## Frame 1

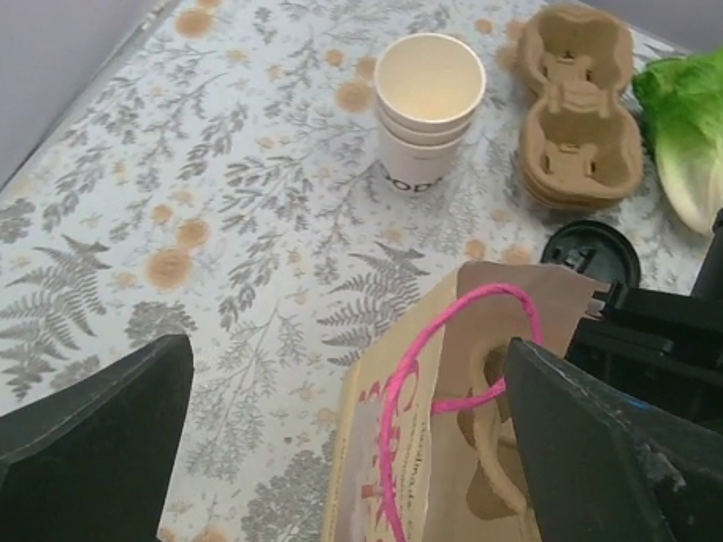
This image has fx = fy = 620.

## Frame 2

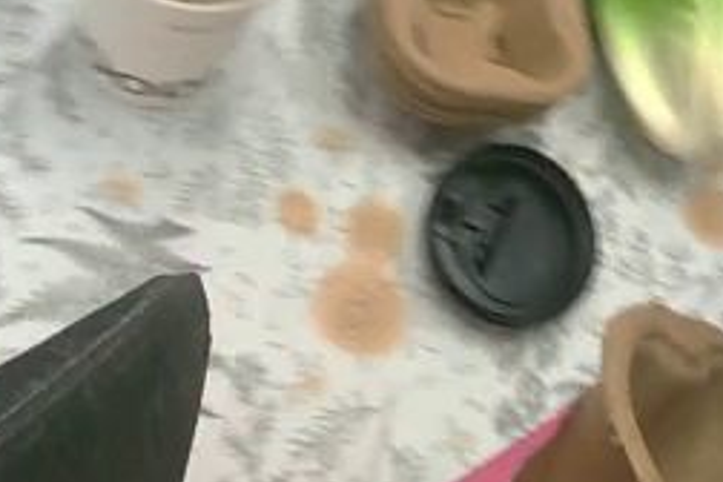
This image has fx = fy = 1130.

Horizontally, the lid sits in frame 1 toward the right.
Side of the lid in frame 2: right.
